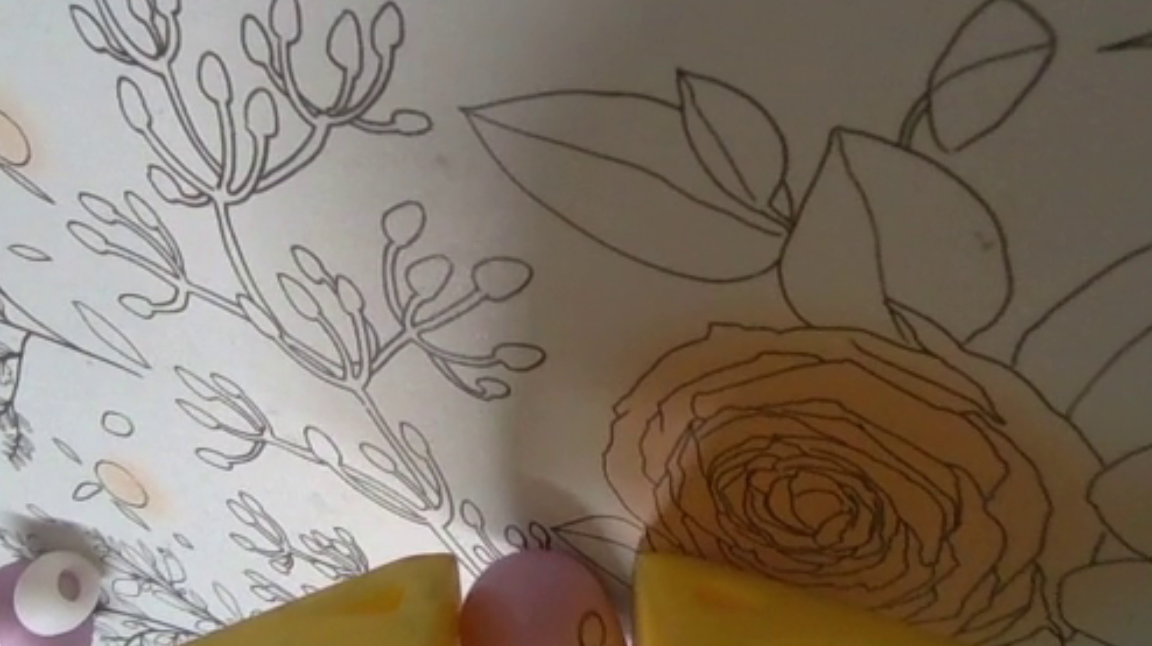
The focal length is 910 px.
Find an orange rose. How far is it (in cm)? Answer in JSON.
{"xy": [880, 474], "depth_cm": 7.3}
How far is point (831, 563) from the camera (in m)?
0.081
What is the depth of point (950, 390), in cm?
6.7
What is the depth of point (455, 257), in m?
0.079
